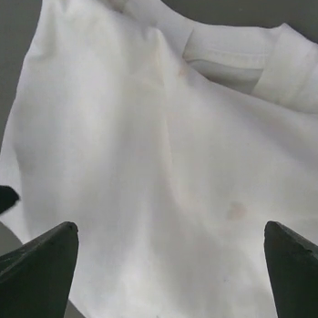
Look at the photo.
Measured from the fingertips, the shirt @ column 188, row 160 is 3.4 in away.
